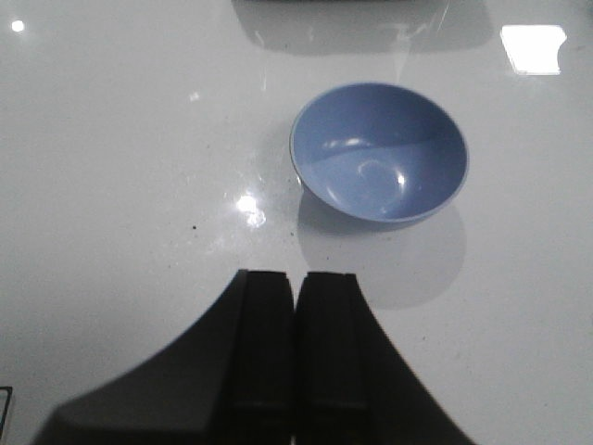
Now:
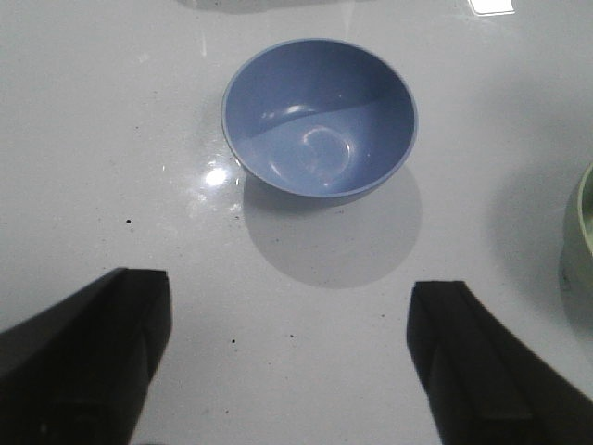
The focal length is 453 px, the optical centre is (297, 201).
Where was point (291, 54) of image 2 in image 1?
[354, 93]
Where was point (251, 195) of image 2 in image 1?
[306, 215]
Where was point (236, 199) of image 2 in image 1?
[292, 218]
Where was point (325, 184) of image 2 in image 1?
[378, 211]
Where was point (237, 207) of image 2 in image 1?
[292, 225]
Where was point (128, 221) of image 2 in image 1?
[194, 227]
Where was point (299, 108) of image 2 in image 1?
[356, 141]
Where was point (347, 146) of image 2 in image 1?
[399, 179]
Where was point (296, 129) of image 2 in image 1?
[353, 160]
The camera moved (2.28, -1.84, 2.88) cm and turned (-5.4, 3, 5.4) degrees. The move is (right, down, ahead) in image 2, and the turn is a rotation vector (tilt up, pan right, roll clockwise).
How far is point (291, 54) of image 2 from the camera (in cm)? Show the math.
Same point in image 1: (354, 93)
Lens distortion: small
Without the rotation = (354, 93) rotated by (5.4, -3, -5.4) degrees = (319, 43)
Parallax in x = 319 - 291 = 28 px
Pixels from centre = 319 - 297 = 22 px
Depth = (focal length × move right - pixels from centre × move ahead) / parallax = (453 × 2.28 - 22 × 2.88) / 28 = (1032.84 - 63.36) / 28 = 969.48 / 28 = 34.6 cm
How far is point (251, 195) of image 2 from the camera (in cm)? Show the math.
Same point in image 1: (306, 215)
Lens distortion: small
Without the rotation = (306, 215) rotated by (5.4, -3, -5.4) degrees = (282, 173)
Parallax in x = 282 - 251 = 31 px
Pixels from centre = 282 - 297 = -15 px
Depth = (focal length × move right - pixels from centre × move ahead) / parallax = (453 × 2.28 - (-15) × 2.88) / 31 = (1032.84 - (-43.2)) / 31 = 1076.04 / 31 = 34.7 cm
